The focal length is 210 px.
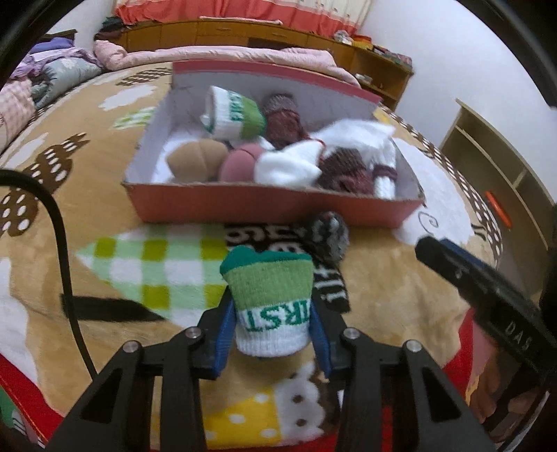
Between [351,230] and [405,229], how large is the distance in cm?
8.4

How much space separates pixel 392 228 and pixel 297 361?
173 millimetres

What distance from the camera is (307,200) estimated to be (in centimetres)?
15.4

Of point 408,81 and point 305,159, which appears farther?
point 408,81

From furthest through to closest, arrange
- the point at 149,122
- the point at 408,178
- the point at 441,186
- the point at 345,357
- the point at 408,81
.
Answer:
1. the point at 408,81
2. the point at 441,186
3. the point at 408,178
4. the point at 149,122
5. the point at 345,357

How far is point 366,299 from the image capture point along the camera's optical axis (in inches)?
6.41

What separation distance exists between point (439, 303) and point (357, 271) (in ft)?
0.405

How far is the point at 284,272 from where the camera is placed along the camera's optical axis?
0.100 m

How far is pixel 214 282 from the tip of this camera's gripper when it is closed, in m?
0.041

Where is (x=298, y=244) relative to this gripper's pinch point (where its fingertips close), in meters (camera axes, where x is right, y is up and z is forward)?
(0.024, 0.029, 0.046)

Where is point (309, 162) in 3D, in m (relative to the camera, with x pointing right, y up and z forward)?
(0.031, 0.059, 0.158)

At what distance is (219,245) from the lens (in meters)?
0.161

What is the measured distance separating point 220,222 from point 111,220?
0.100 meters

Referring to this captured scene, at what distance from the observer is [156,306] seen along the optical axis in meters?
0.129

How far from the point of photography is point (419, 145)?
1.422 ft

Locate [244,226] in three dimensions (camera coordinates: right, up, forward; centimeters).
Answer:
(-2.1, 1.0, 17.8)

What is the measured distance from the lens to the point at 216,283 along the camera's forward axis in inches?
5.73

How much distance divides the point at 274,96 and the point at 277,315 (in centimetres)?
24.9

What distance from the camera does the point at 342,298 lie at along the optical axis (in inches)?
6.24

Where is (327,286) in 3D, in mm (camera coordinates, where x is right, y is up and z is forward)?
(45, -38, 160)

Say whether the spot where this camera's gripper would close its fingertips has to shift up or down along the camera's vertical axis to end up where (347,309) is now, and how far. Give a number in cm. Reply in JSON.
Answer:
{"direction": "down", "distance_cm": 2.2}

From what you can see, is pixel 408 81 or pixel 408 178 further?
pixel 408 81

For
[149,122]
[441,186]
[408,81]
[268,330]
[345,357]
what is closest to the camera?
[345,357]

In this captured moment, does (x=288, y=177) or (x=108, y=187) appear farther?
(x=108, y=187)

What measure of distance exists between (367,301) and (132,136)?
0.333m

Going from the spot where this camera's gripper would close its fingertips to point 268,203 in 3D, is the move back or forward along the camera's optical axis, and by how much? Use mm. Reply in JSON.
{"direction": "forward", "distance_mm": 25}

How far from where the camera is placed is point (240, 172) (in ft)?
0.548
